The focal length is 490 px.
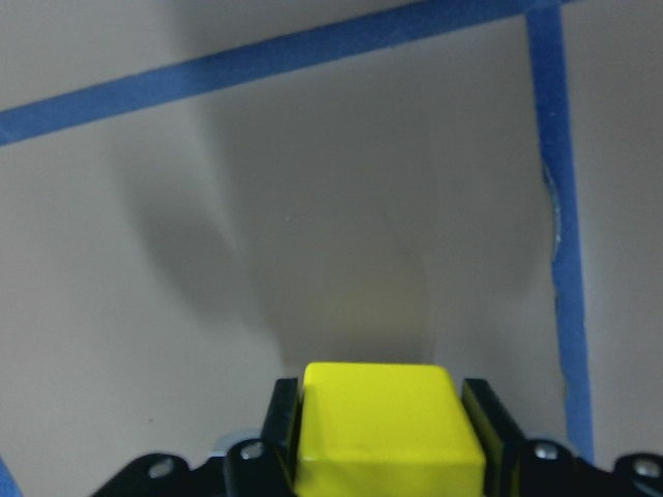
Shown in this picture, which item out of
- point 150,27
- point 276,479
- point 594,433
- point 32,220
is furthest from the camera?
point 594,433

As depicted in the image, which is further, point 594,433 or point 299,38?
point 594,433

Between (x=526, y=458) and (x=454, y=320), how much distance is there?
0.083m

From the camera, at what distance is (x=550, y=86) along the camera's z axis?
0.505ft

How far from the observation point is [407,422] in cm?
13.3

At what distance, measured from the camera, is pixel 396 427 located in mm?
131

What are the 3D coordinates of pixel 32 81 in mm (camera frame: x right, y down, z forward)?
(-100, -54, 157)

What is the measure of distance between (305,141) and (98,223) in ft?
0.265

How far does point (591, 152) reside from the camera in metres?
0.161

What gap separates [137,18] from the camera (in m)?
0.150

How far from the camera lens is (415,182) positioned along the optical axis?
0.545ft

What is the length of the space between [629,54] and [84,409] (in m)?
0.242

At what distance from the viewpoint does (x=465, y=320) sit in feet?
0.602

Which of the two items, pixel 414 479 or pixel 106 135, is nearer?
pixel 414 479

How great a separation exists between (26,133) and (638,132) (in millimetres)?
204

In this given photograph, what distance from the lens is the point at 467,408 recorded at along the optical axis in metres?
0.142

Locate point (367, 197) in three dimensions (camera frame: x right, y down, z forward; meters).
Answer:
(0.009, -0.017, 0.168)

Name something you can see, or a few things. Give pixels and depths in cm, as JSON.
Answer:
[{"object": "small yellow block", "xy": [378, 409], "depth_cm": 13.7}]
